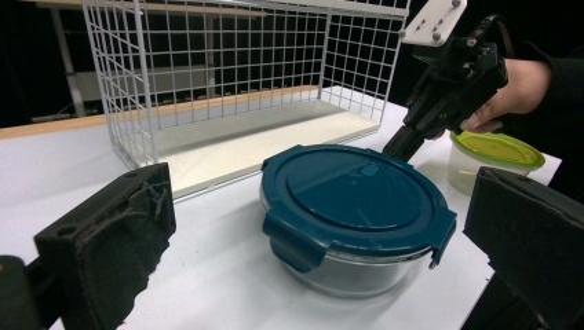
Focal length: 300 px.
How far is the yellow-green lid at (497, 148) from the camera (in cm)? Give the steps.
Actual size ≈ 10.4 cm
Opposite edges: (454, 142), (543, 155)
Size in the image = sqrt((543 - 454)^2 + (155 - 142)^2) = 90 px
Depth = focal length * actual size / size in the image = 300 * 10.4 / 90 = 34.7 cm
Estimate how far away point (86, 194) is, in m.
0.307
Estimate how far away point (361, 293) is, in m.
0.229
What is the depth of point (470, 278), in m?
0.259
